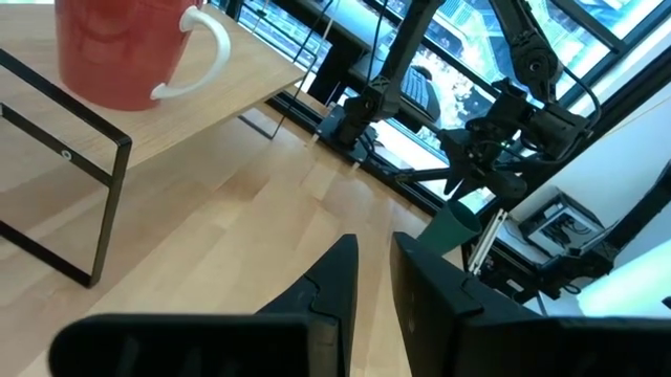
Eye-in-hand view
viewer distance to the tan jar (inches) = No tan jar visible.
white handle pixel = (222, 49)
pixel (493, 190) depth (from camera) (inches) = 22.0
